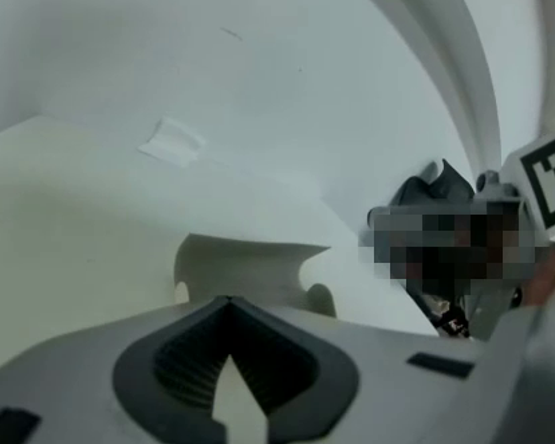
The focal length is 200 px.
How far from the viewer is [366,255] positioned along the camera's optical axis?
0.480 meters

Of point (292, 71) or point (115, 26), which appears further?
point (292, 71)

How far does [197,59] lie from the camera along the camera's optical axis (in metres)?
0.298

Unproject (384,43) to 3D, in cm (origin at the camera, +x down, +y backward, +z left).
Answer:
(-46.6, -41.7, -31.9)

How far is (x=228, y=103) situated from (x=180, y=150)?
150 mm

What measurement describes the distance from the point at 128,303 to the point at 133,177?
0.203m

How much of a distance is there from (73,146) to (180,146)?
22.0 centimetres

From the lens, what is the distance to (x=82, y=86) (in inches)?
8.78

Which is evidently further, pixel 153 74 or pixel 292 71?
pixel 292 71

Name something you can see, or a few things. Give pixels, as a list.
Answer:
- glasses case [172, 142]

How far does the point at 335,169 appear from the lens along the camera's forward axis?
62.2 cm

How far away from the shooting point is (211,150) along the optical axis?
1.412 ft

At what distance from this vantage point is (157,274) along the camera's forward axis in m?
0.166

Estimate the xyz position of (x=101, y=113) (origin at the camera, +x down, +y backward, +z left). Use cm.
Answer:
(-21.7, -27.3, 34.9)

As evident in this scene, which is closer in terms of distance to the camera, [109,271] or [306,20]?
[109,271]

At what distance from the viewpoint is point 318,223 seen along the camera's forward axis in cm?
48.3

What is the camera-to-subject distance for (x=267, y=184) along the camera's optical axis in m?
0.511

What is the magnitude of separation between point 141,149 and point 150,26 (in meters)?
0.245
